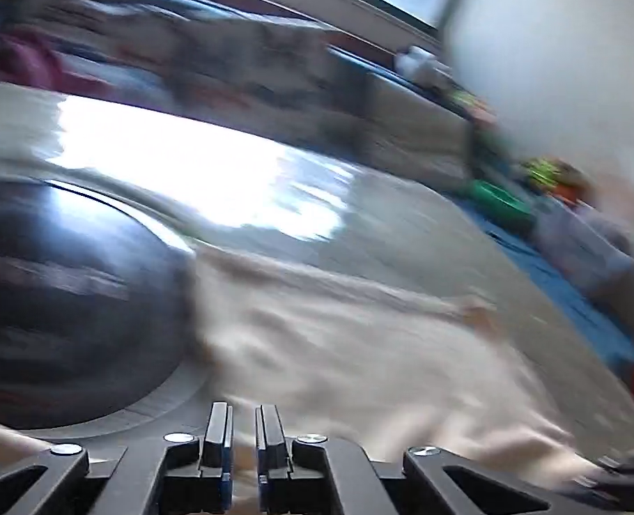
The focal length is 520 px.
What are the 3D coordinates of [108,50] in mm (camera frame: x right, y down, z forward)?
(-669, -702, 1527)

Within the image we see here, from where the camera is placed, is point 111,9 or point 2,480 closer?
point 2,480

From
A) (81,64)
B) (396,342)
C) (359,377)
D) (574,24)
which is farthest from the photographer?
(574,24)

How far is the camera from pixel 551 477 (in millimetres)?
304

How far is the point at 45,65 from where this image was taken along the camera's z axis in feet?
4.02

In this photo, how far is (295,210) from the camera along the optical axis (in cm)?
49.4

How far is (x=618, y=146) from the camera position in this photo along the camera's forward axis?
2090mm

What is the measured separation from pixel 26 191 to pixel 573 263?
208.2 centimetres

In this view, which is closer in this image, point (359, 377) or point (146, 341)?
point (146, 341)

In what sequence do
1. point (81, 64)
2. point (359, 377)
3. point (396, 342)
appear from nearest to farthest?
1. point (359, 377)
2. point (396, 342)
3. point (81, 64)

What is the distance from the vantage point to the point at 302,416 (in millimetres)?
257

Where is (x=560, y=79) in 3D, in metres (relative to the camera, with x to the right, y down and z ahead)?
(1.286, -0.926, 2.373)

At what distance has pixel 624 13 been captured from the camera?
2031 mm

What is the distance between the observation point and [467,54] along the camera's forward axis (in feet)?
9.56

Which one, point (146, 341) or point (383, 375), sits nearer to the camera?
point (146, 341)

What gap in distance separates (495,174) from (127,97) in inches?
69.85

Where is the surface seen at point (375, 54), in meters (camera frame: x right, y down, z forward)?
(0.325, -1.044, 2.521)

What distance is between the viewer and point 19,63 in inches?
45.43

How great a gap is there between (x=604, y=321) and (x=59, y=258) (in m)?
1.97

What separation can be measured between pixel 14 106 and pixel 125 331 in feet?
1.05

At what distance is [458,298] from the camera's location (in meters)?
0.49

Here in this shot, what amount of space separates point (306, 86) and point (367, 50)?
73.9 cm

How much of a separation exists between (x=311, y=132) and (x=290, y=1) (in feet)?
3.38
